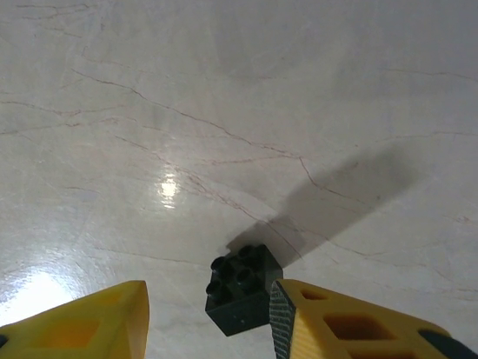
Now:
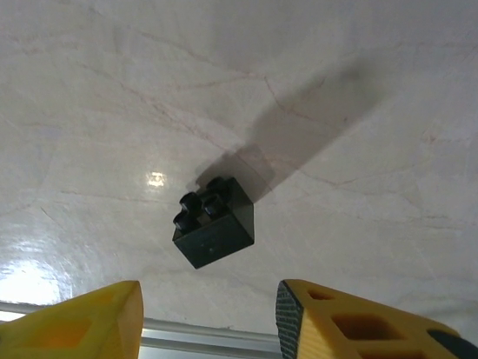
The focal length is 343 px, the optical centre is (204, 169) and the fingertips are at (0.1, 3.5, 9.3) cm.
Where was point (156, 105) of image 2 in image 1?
[190, 177]
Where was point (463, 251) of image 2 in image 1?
out of view
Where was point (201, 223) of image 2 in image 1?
[232, 294]
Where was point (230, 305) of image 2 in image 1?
[255, 357]
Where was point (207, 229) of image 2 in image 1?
[240, 303]
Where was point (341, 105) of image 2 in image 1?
[374, 185]
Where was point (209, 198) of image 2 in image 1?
[242, 271]
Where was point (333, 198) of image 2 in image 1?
[362, 268]
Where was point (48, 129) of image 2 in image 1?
[85, 193]
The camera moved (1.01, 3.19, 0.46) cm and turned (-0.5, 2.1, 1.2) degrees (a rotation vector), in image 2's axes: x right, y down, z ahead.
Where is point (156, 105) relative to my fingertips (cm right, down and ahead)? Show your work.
Match in image 1: (190, 177)
Lens distortion: small
With the camera's turn undone = (190, 177) rotated by (0.5, -2.1, -1.2) degrees = (178, 174)
Parallax in y = 174 − 105 = 69 px
Pixels from centre = 174 − 169 = 5 px
Depth = (focal length × move down − pixels from centre × move ahead) ÷ parallax = (343 × 3.19 − 5 × 0.46) ÷ 69 = (1094.17 − 2.3) ÷ 69 = 1091.87 ÷ 69 = 15.8 cm
Right of the camera = (x − centre x) × depth ÷ focal length = (156 − 204) × 15.8 ÷ 343 = -2.2 cm
Down from the camera = (y − centre y) × depth ÷ focal length = (105 − 169) × 15.8 ÷ 343 = -2.9 cm
Offset = (right, down, depth) − fingertips = (-2.2, -2.9, 15.8) − (0.1, 3.5, 9.3) = (-2.3, -6.4, 6.5) cm
Between the fingers? no
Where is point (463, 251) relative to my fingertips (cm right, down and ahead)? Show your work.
Match in image 1: out of view, so can't triangulate
Estimated depth ≈ 17.3 cm
Right of the camera ≈ 13.3 cm
Down from the camera ≈ 4.2 cm
Offset = (right, down, depth) − fingertips = (13.3, 4.2, 17.3) − (0.1, 3.5, 9.3) = (13.2, 0.7, 8.0) cm
Between the fingers? no
